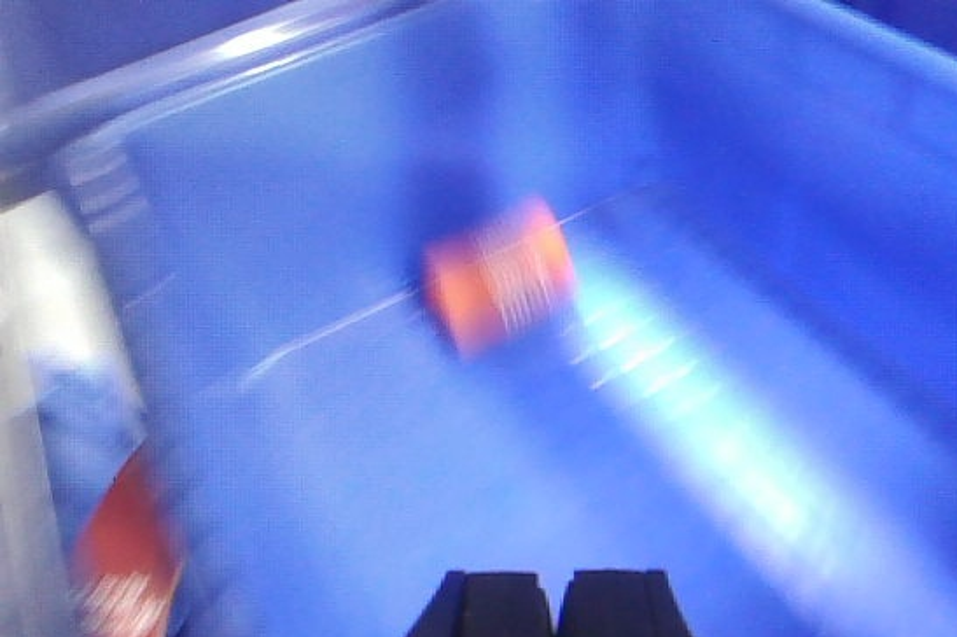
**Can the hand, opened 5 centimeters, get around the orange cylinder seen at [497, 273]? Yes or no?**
No.

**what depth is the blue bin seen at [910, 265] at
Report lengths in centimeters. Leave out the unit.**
39.5

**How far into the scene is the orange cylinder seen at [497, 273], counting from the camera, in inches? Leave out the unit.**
19.1

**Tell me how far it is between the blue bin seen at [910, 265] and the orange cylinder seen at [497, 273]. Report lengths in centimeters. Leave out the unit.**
21.3

